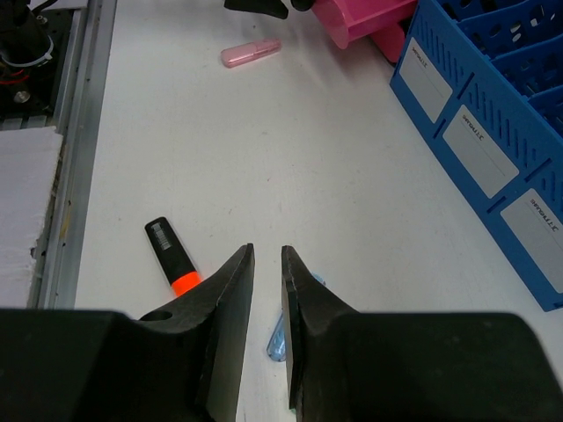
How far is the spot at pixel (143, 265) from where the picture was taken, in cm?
About 34.5 centimetres.

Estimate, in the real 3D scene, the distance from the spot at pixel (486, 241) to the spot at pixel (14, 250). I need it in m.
About 0.490 metres.

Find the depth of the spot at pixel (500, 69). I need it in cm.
About 31.5 centimetres.

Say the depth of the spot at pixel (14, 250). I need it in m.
About 0.349 metres.

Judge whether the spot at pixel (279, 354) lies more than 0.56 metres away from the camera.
No.

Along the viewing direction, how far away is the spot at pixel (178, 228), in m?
About 0.364 metres.

